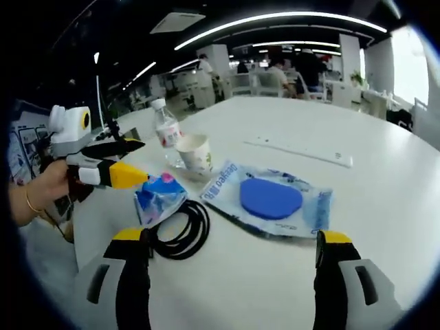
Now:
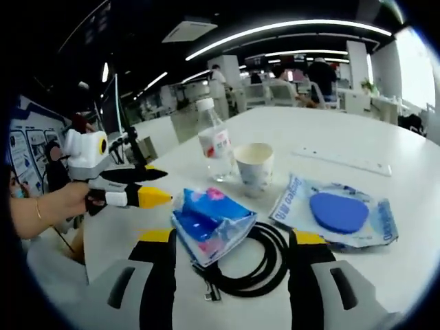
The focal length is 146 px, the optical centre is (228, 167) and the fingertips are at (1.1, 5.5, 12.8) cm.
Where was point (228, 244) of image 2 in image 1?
[162, 214]
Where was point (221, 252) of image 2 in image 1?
[156, 220]
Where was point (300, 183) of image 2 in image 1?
[235, 169]
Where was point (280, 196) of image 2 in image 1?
[212, 180]
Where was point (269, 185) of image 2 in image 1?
[207, 170]
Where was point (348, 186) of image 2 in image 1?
[287, 173]
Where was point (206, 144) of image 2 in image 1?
[161, 136]
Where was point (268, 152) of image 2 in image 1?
[201, 141]
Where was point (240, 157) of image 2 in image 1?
[180, 146]
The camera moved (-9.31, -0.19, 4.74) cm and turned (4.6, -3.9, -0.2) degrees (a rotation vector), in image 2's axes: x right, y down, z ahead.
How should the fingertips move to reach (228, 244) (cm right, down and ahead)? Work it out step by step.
Match in image 1: (162, 214)
Lens distortion: too large to triangulate
Depth by eye ≈ 16.0 cm
Right of the camera ≈ 0.0 cm
Down from the camera ≈ 9.3 cm
From the fingertips = (right, down, depth) - fingertips = (0.0, 9.3, 16.0) - (1.1, 5.5, 12.8) = (-1.1, 3.8, 3.2) cm
Between the fingers? no
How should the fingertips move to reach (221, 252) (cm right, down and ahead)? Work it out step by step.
Match in image 1: (156, 220)
Lens distortion: too large to triangulate
Depth by eye ≈ 15.2 cm
Right of the camera ≈ -0.9 cm
Down from the camera ≈ 10.1 cm
From the fingertips = (right, down, depth) - fingertips = (-0.9, 10.1, 15.2) - (1.1, 5.5, 12.8) = (-2.0, 4.6, 2.4) cm
Between the fingers? no
